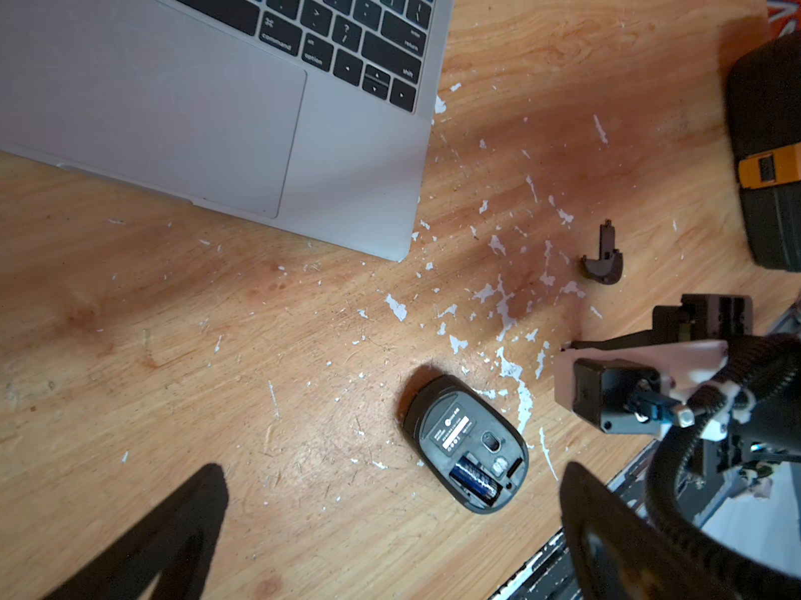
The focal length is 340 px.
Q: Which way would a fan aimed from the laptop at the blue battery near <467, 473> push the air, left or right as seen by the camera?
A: right
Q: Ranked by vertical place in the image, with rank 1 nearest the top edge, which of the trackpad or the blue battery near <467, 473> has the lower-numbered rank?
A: the trackpad
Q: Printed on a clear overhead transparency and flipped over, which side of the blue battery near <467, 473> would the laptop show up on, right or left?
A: right
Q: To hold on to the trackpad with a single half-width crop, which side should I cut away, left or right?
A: right
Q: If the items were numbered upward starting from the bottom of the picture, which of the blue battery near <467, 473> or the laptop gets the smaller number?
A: the blue battery
